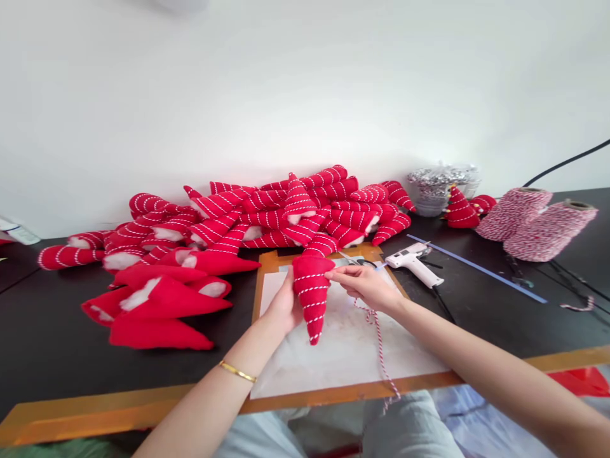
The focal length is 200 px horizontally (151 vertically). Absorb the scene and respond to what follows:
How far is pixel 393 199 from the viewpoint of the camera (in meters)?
0.630

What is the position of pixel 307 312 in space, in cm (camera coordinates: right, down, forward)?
(0.4, 17.4, 31.1)

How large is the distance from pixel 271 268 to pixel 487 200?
70.5cm

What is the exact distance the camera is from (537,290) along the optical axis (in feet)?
1.196

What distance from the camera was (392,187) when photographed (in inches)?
24.73

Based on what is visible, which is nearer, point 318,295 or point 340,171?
point 318,295

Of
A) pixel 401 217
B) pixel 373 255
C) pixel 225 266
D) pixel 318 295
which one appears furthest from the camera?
pixel 401 217

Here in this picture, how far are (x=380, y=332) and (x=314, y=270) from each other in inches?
6.86

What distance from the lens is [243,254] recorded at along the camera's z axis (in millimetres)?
558

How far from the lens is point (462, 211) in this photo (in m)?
0.547

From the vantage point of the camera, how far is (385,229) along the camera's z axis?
21.27 inches

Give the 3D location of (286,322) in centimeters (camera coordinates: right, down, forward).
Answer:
(-2.8, 19.5, 31.5)

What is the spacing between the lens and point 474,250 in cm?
50.2

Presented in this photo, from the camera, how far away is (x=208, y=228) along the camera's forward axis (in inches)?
18.78

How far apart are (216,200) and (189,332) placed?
1.142ft

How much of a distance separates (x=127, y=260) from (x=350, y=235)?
553 millimetres

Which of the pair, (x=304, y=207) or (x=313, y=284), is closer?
(x=313, y=284)

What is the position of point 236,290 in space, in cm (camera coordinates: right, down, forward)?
(-14.9, 18.2, 45.0)

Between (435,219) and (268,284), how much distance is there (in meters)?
0.598

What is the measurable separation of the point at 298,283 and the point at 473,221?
1.832ft

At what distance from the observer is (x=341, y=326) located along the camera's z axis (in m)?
0.343

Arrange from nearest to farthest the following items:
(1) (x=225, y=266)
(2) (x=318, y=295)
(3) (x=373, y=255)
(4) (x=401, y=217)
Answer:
(2) (x=318, y=295) → (1) (x=225, y=266) → (3) (x=373, y=255) → (4) (x=401, y=217)

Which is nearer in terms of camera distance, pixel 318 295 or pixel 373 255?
pixel 318 295
